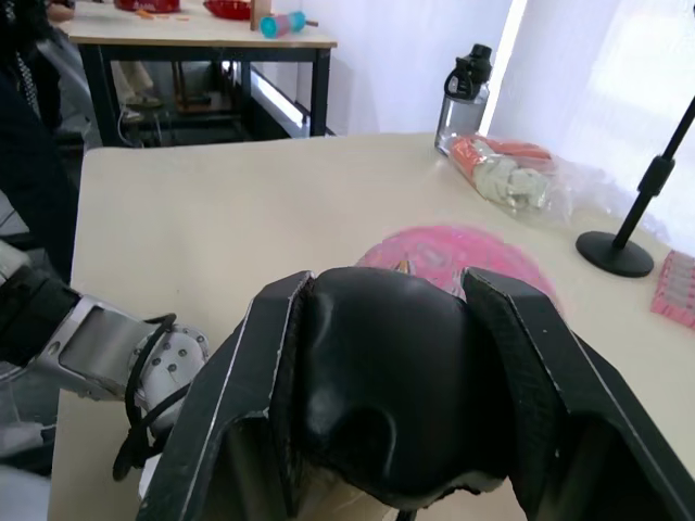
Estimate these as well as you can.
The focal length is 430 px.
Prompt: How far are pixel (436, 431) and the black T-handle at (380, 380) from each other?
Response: 1.1 centimetres

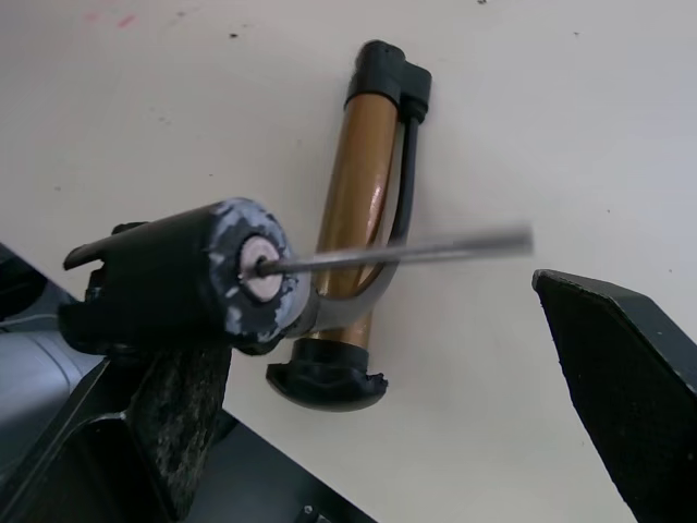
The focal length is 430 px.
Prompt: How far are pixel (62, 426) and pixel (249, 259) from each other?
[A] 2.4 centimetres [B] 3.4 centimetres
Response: [B] 3.4 centimetres

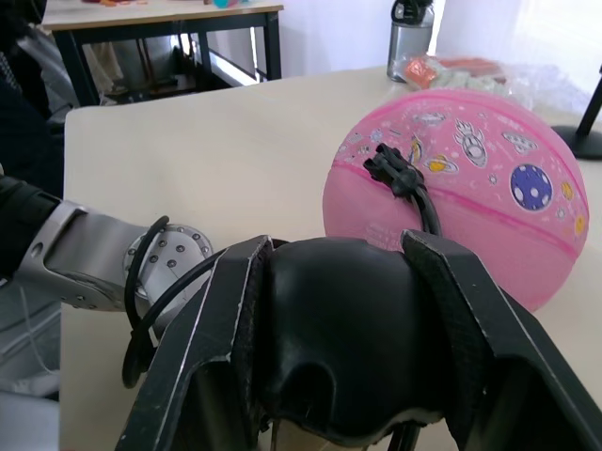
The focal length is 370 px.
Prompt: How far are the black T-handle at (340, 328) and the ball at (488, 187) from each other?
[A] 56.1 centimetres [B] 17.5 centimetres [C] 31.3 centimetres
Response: [B] 17.5 centimetres

